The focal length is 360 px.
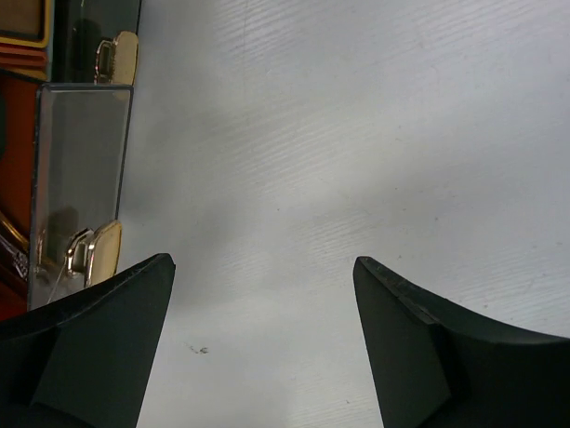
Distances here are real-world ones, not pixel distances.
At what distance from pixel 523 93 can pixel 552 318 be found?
181mm

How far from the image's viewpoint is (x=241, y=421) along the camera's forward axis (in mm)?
357

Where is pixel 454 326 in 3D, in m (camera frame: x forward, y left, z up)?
(0.078, -0.036, -0.024)

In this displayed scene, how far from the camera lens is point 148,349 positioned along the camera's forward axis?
4.80 inches

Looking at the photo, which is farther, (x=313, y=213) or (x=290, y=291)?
(x=290, y=291)

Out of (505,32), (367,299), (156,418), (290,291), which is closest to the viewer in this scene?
(367,299)

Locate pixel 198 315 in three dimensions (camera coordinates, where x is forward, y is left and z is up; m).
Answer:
(0.320, 0.077, -0.091)

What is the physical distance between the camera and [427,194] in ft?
0.880

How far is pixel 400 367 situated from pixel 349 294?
0.206 meters

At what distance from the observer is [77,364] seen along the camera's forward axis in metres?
0.078

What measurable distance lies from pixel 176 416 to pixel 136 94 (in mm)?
311

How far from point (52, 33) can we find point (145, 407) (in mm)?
345

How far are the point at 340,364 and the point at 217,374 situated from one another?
117 millimetres

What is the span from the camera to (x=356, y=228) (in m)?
0.281

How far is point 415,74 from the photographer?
0.796 feet

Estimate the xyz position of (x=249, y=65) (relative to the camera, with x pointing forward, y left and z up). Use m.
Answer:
(0.249, 0.024, 0.101)

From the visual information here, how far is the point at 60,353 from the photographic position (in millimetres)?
71

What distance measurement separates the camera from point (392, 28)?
0.770ft

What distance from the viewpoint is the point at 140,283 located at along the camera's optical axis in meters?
0.114

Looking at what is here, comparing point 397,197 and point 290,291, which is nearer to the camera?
point 397,197

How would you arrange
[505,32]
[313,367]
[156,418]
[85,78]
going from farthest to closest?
[156,418], [313,367], [505,32], [85,78]

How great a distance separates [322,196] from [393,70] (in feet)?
0.324

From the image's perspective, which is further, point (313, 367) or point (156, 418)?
point (156, 418)
